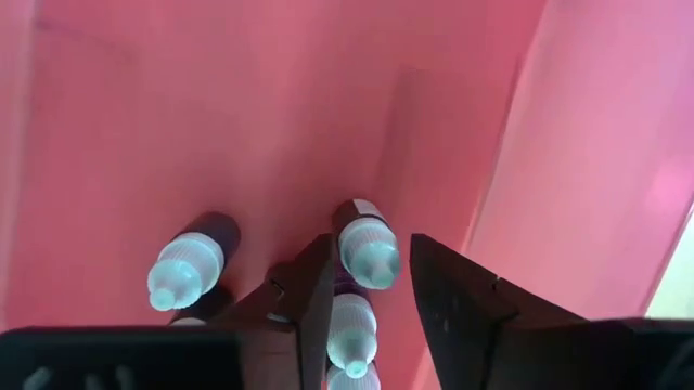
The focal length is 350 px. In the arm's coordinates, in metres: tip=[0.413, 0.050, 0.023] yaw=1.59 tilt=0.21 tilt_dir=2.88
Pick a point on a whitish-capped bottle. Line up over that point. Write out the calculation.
Whitish-capped bottle: at (365, 251)
Spot straight below the gripper: (380, 255)
Gap right in the image: about -0.006 m
Gap up in the image: about 0.005 m
Image right, in the arm's axes = (cos(yaw), sin(yaw)) = (cos(1.59), sin(1.59)) = (-0.019, 1.000)
Image up, in the arm's axes = (-sin(yaw), cos(yaw)) = (-1.000, -0.019)
Move = gap right * image right + gap up * image up = -0.006 * (-0.019, 1.000) + 0.005 * (-1.000, -0.019) = (-0.005, -0.006) m
Target = tip + move = (0.413, 0.050) + (-0.005, -0.006) = (0.408, 0.044) m
Distance to move = sqrt((-0.005)^2 + (-0.006)^2) = 0.008 m
Lined up before the move (within 0.02 m)? 0.008 < 0.02, so yes
